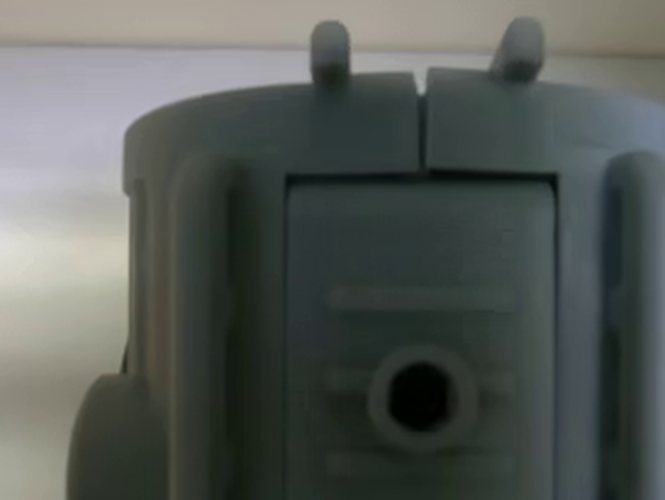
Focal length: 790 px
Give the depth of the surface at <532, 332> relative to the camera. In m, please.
I'd say 0.07m.
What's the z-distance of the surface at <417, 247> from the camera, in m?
0.07m.
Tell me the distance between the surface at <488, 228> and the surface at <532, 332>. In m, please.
It's about 0.01m.
